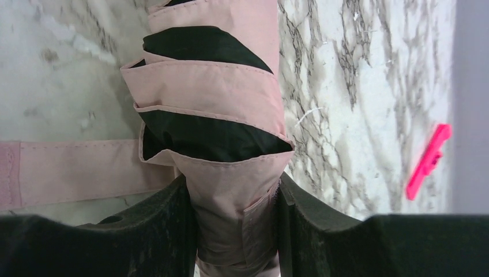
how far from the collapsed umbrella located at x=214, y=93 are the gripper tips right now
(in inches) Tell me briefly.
The collapsed umbrella located at x=214, y=93 sits 2.6in from the gripper's fingertips.

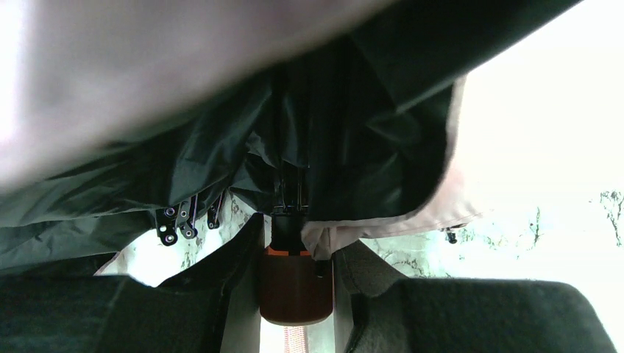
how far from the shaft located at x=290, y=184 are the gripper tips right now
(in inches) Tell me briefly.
The shaft located at x=290, y=184 sits 1.7in from the gripper's fingertips.

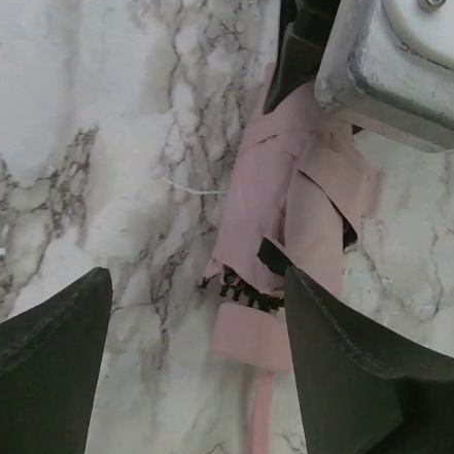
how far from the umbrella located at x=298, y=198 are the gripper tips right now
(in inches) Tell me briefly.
The umbrella located at x=298, y=198 sits 2.9in from the gripper's fingertips.

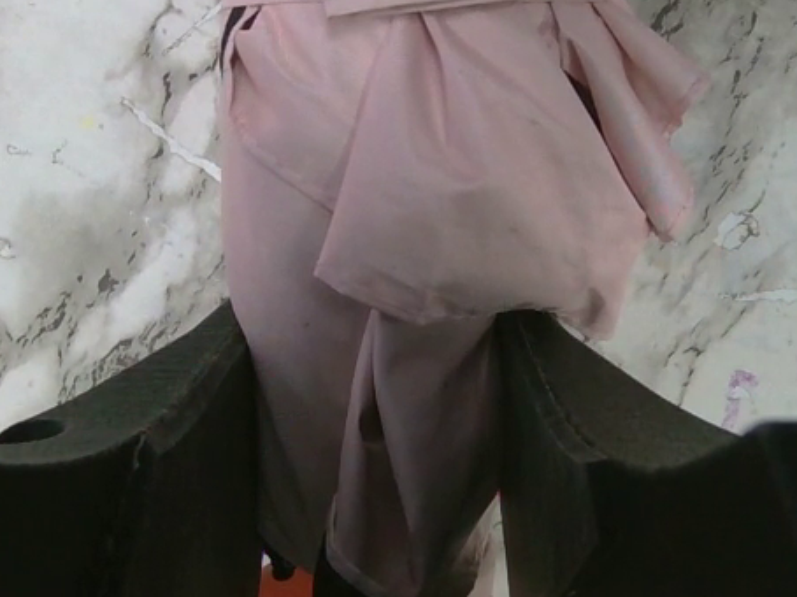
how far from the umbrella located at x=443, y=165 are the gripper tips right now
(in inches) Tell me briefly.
The umbrella located at x=443, y=165 sits 2.5in from the gripper's fingertips.

